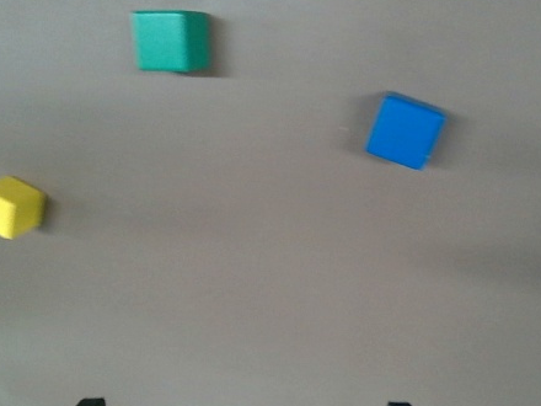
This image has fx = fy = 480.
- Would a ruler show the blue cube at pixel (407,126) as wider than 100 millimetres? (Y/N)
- N.
